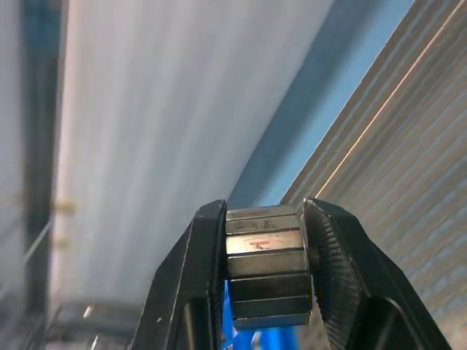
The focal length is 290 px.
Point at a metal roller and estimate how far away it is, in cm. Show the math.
Location: (270, 280)
Edge pixels: (264, 207), (272, 324)
Apparent size = √((272 − 264)² + (324 − 207)²) = 117 px
Physical size ≈ 3.5 cm
Depth = focal length × physical size / apparent size = 290 × 3.5 / 117 = 8.7 cm
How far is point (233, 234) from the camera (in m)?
0.086
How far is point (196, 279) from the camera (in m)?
0.064
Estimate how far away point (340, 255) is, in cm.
7.1
